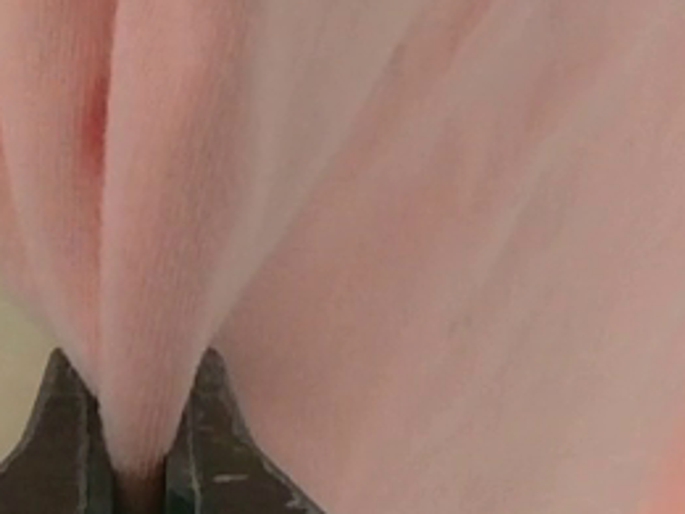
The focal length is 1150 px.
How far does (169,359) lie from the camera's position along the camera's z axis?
10.9 centimetres

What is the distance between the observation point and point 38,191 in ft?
0.368

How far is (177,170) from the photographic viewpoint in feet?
0.352

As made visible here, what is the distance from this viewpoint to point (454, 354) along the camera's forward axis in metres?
0.209

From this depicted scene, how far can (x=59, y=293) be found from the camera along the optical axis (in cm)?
11.3
